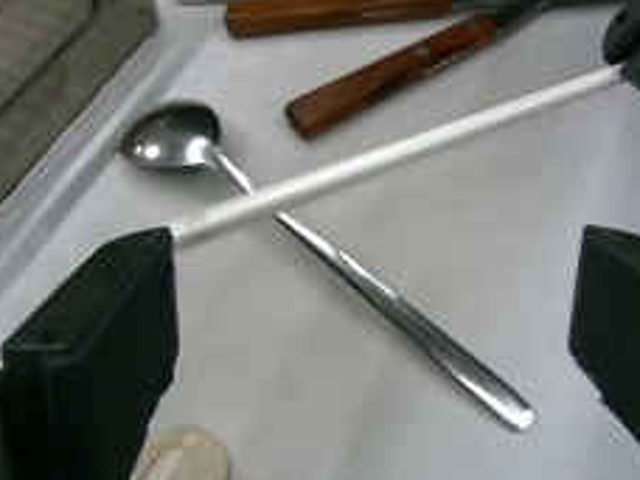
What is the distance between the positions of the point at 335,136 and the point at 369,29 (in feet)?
0.201

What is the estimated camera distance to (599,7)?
0.267m

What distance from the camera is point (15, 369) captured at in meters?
0.067

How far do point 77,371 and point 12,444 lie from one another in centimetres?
1.1

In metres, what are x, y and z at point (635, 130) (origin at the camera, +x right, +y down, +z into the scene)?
(0.123, -0.043, 0.233)

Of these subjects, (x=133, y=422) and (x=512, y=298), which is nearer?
(x=133, y=422)

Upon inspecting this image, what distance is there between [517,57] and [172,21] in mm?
153

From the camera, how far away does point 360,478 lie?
17.6cm

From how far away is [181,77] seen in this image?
256mm

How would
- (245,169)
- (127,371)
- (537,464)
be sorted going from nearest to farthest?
(127,371) < (537,464) < (245,169)

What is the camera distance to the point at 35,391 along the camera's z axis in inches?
2.64

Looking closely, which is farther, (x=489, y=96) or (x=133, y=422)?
(x=489, y=96)

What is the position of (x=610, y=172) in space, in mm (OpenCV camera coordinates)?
(108, -25, 223)

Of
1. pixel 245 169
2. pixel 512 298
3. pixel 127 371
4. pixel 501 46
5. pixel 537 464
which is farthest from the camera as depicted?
pixel 501 46

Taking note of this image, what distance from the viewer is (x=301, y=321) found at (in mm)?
200

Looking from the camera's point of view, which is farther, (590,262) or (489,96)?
(489,96)

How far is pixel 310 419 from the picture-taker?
7.27 inches

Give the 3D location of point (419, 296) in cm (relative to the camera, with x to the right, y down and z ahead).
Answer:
(3.3, 1.8, 20.2)

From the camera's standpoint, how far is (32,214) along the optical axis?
0.737ft

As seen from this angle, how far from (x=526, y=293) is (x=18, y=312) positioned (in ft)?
0.557

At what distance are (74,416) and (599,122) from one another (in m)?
0.226

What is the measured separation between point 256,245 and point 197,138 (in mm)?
45

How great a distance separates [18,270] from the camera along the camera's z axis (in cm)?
21.4
